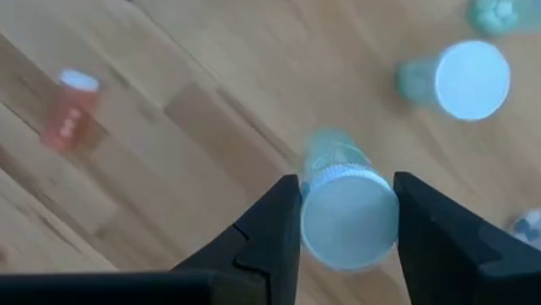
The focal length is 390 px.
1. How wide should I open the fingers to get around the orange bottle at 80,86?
31 mm.
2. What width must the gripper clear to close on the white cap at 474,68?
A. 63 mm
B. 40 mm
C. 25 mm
C
